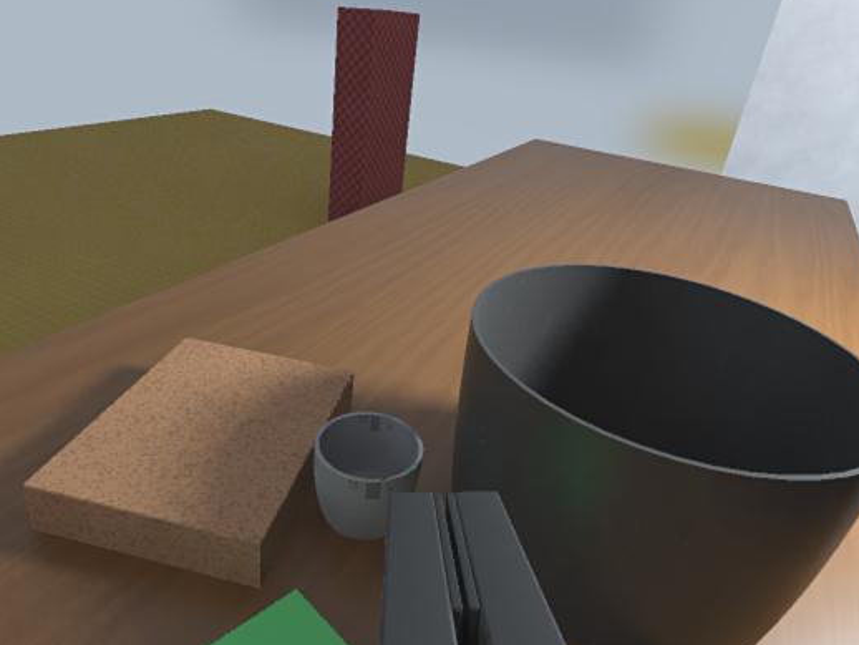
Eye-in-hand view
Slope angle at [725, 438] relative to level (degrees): 85
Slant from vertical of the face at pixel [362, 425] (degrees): 1
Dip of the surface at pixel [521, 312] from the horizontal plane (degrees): 89
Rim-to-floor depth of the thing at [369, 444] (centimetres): 4.0
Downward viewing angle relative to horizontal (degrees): 27
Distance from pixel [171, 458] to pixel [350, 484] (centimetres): 10.2
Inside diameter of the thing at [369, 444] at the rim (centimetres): 5.5
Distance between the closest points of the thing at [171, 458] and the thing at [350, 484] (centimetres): 0.5
